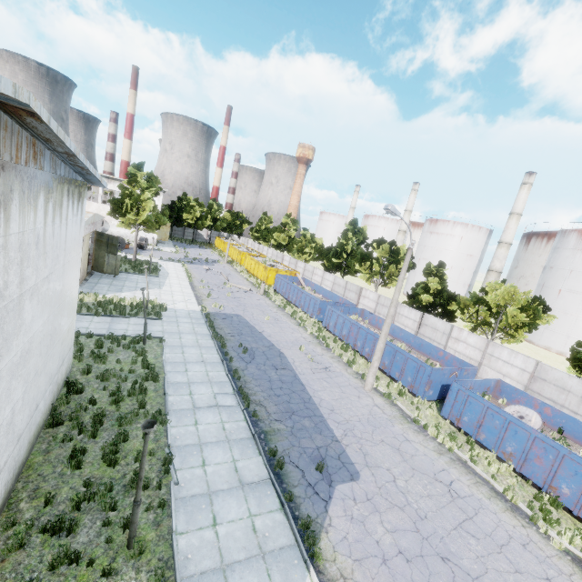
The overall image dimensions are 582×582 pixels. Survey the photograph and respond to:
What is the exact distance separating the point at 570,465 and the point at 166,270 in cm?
3696

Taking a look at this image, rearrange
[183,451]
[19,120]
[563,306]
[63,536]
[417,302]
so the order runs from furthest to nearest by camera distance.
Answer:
[563,306] → [417,302] → [183,451] → [63,536] → [19,120]

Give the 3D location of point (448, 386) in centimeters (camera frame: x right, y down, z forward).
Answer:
(973, 586, 1794)

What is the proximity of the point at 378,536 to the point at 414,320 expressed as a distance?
2037 centimetres

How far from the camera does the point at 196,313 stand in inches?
922

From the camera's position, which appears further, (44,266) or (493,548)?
(493,548)

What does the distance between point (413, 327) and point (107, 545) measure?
82.5 feet

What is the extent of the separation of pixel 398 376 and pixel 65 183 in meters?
19.1

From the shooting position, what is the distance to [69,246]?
9812 millimetres

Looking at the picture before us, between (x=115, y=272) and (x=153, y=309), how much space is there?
32.9 ft

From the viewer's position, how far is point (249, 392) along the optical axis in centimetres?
1423

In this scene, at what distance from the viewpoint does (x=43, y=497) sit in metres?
7.47

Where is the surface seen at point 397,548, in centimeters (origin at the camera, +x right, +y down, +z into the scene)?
(305, 735, 830)

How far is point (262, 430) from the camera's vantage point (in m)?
11.8

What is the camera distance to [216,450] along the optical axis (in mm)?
10258

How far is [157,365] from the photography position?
14.7m

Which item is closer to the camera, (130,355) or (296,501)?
(296,501)

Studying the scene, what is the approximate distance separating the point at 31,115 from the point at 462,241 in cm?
6506

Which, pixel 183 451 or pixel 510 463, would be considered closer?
pixel 183 451

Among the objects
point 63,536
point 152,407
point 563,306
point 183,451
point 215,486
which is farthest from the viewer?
point 563,306

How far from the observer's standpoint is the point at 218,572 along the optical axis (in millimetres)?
6773

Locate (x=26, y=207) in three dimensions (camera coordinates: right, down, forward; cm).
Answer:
(-554, -175, 611)

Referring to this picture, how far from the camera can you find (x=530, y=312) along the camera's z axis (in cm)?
2214
